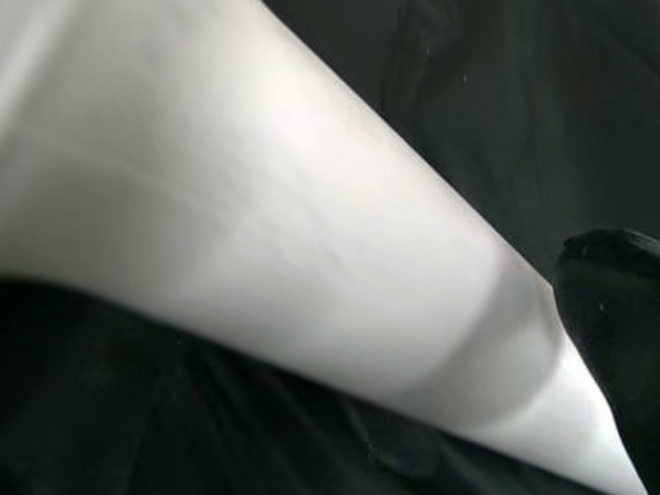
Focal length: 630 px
### Tell me the distance between the camera and point (346,150). In inches, please.
2.8

### Find the distance between point (460,234) and the camera. In inches, please.
3.4

### More than 2 inches between the camera and point (428,378)? Yes or no?
yes

### How far does the camera sit from point (417,19)? In inches, please.
7.6

### depth of point (353,237)
In inches, please.
2.9

### Give me the depth of point (248,226). In inches, please.
2.5

### camera to point (228,124) distance pls
In inches, please.
2.4

